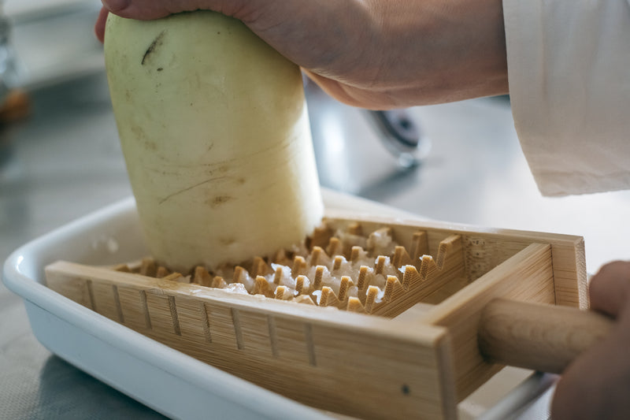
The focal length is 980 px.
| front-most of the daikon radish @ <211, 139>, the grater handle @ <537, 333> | the grater handle |
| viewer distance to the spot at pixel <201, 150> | 0.415 meters |
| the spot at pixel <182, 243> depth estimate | 0.437 meters |
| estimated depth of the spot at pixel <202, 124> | 0.410 meters |
